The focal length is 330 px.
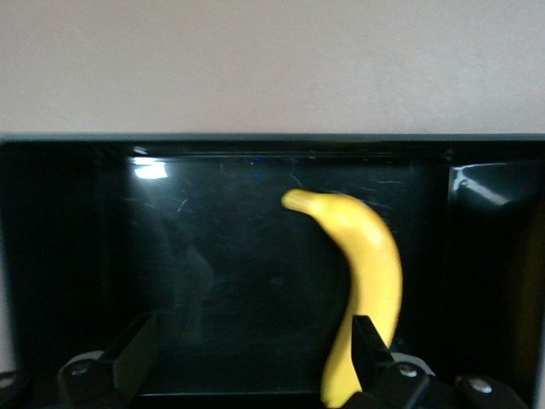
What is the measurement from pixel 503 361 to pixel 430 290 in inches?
2.93

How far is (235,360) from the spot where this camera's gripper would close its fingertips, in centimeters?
15.7

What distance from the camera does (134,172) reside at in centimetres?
27.2

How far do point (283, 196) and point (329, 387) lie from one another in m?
0.164

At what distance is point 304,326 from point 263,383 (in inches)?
2.62

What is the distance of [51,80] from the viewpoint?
10.30 inches

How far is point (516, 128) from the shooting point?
0.907 ft

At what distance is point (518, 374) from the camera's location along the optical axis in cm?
22.1

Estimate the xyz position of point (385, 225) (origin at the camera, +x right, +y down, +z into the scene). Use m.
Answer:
(0.095, 0.015, 0.285)

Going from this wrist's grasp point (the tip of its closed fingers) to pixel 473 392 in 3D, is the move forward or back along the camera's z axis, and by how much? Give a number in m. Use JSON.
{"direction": "back", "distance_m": 0.071}

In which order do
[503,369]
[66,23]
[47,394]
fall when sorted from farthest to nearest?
[66,23] > [503,369] > [47,394]

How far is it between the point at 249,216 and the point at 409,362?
189mm

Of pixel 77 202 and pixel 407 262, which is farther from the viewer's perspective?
pixel 407 262

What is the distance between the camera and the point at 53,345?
21.9cm

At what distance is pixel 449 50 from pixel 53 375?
1.242 feet

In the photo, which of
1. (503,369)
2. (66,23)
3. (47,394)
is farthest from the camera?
(66,23)

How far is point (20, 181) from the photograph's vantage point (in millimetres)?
192

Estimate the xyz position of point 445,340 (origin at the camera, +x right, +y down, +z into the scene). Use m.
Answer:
(0.152, 0.118, 0.291)

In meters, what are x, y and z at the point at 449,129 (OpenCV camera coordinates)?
(0.146, -0.066, 0.275)

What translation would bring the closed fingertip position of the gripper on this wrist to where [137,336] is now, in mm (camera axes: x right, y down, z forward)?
(-43, -12, -36)

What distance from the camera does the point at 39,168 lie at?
207 mm

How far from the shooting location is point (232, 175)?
275mm

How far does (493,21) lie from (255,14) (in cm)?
19.1

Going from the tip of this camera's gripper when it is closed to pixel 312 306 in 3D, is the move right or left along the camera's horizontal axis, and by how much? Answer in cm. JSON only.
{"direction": "right", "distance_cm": 4.3}

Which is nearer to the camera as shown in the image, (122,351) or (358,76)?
(122,351)

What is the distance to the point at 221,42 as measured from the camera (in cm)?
26.0

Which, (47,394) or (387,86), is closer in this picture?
(47,394)
